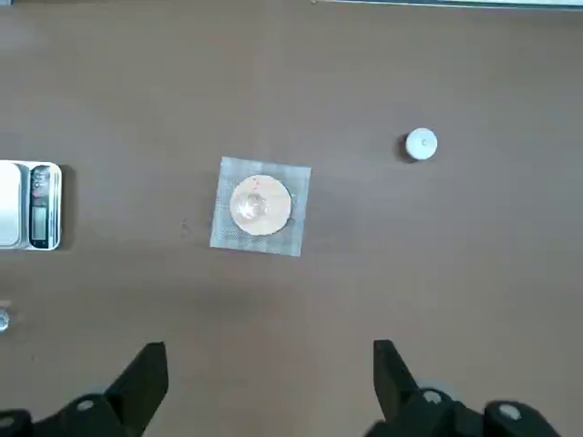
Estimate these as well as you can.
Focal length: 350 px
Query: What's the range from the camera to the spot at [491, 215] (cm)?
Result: 61.3 cm
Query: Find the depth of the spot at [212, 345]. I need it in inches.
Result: 24.4 in
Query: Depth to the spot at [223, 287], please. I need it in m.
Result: 0.615 m
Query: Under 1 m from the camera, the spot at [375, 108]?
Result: yes
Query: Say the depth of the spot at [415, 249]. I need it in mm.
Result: 614 mm
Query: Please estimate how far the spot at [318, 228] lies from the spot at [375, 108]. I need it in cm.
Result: 22.9 cm
